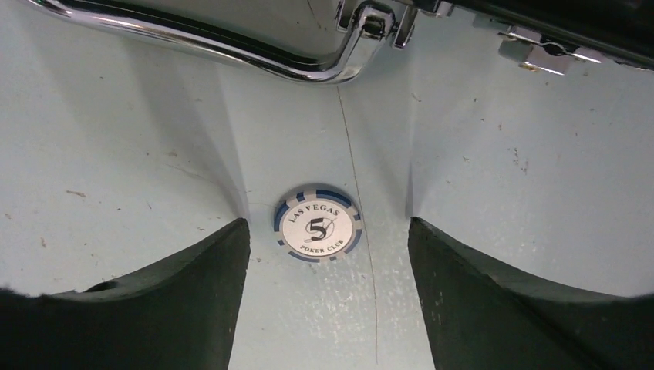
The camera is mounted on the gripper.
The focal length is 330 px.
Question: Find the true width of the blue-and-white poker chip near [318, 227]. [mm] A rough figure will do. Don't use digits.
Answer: Forty millimetres.

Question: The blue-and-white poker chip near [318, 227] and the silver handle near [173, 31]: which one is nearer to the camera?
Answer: The silver handle.

